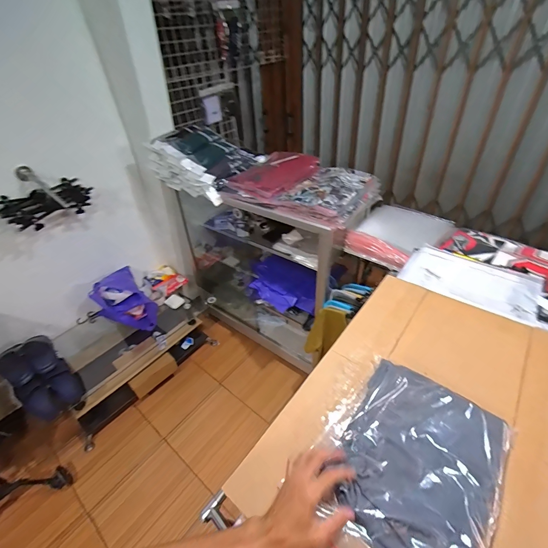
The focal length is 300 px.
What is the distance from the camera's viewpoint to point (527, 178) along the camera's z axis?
167.5 centimetres

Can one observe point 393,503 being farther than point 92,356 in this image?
No

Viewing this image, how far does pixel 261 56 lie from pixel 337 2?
21.49 inches

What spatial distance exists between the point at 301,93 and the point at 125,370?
2271mm

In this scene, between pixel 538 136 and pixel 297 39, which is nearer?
pixel 538 136

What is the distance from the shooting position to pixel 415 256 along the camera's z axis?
1020mm

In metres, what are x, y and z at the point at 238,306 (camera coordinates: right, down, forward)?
(-0.249, 0.228, 2.088)

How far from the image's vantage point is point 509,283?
0.887m

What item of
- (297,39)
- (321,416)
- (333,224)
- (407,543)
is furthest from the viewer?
(297,39)

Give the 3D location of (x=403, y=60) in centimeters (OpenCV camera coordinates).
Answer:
(75.8, -125.3, 174.8)

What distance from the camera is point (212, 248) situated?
2.191m

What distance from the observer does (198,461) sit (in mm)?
1461

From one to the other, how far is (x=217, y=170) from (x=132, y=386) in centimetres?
121.9

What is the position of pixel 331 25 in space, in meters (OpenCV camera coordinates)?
(0.368, -1.598, 1.912)

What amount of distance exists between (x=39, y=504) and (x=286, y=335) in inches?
54.51

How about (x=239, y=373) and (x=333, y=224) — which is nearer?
(x=333, y=224)

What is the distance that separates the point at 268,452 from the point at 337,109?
2263 mm

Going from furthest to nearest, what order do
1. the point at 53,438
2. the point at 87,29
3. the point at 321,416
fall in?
the point at 53,438, the point at 87,29, the point at 321,416

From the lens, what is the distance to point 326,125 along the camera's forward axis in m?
2.285

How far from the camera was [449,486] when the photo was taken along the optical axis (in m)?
0.492

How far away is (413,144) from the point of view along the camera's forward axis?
194.6 centimetres

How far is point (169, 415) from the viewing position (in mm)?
1637

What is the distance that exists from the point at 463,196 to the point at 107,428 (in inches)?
97.47
